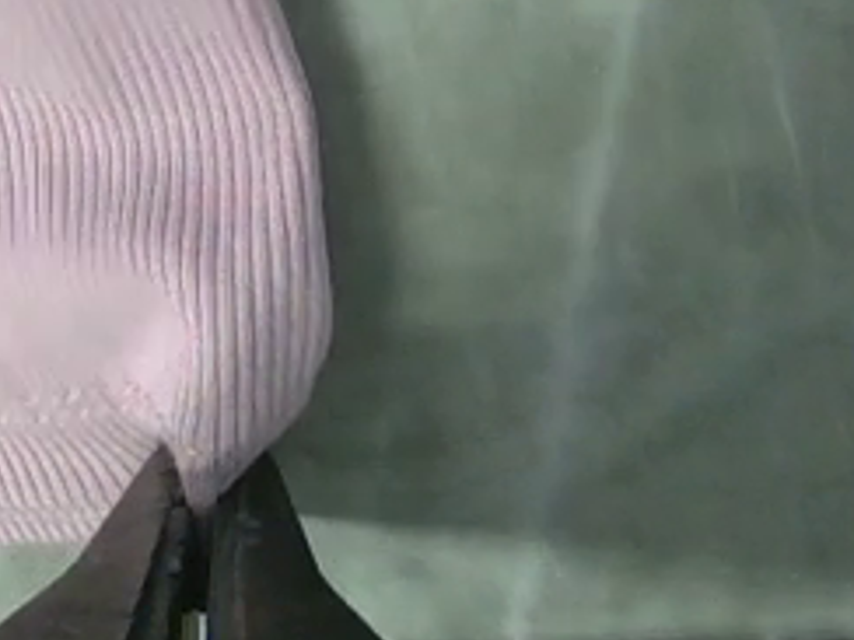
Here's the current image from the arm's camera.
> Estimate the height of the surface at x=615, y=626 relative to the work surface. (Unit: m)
Its height is 0.000 m.
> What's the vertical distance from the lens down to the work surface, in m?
It's 0.106 m up.
